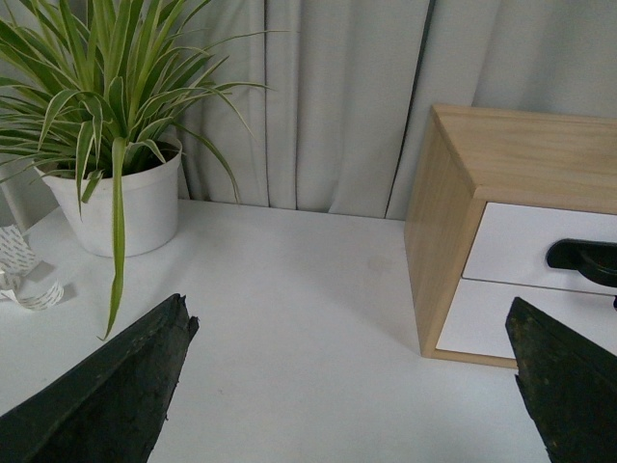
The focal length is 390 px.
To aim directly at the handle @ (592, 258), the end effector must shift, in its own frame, down.
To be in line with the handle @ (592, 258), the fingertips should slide 218 mm right.
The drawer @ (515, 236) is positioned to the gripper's right.
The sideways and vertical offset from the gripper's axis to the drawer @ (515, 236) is 164 mm right and 94 mm down.
